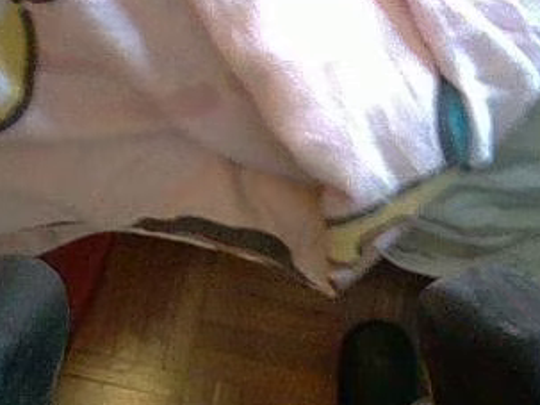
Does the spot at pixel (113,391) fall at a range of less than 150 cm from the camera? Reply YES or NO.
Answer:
YES
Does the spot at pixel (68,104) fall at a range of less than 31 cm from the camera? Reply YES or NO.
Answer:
YES
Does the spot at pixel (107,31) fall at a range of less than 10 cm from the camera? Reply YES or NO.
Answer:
NO
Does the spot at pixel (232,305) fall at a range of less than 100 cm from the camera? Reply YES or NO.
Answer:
YES
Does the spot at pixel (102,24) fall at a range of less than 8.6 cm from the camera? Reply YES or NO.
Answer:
NO
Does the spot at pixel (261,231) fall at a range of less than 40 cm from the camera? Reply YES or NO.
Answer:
YES
